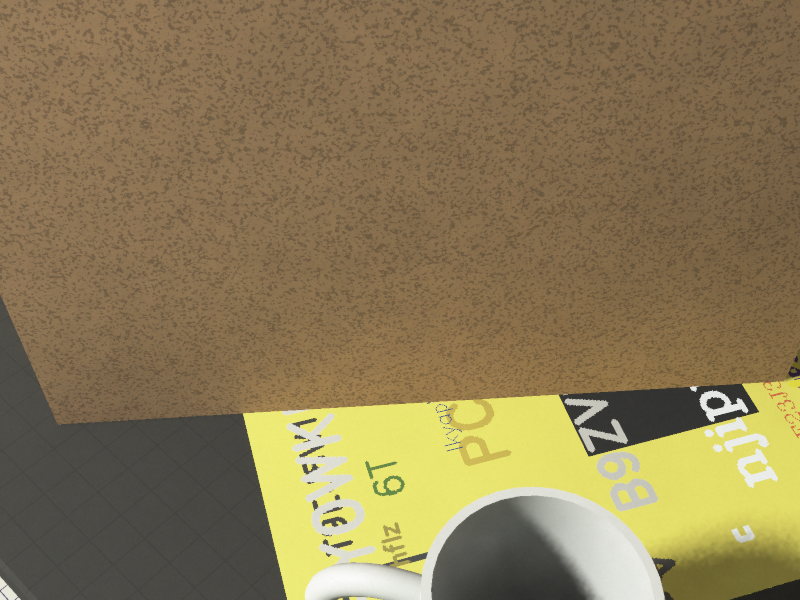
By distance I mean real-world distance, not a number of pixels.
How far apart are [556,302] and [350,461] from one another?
102 millimetres

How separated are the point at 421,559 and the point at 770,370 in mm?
166

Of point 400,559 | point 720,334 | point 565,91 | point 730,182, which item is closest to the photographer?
point 565,91

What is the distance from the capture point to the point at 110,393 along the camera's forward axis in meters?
0.402

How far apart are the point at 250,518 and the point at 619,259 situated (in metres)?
0.167

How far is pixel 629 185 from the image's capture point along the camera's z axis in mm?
338

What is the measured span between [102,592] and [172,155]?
163 mm

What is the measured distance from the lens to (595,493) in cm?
39.5

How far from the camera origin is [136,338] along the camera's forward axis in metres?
0.378

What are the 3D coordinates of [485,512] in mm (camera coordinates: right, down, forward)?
(26, 64, 309)

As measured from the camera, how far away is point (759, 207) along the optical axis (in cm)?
35.1

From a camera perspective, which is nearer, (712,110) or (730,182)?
(712,110)

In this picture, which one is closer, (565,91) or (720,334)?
(565,91)

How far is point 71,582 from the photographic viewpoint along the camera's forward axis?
37.1 cm

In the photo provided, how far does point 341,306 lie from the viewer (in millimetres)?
373

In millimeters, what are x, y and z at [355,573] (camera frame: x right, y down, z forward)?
(-13, 80, 301)

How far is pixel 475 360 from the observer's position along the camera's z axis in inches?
15.90

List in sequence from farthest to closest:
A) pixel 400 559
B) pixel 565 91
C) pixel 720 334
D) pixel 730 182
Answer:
pixel 720 334, pixel 400 559, pixel 730 182, pixel 565 91

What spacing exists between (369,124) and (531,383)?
15.2 centimetres

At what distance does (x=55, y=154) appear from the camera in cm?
31.1

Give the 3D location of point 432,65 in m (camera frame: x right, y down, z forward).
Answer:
(0.009, -0.068, 0.296)

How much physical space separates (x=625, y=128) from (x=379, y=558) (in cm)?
17.7
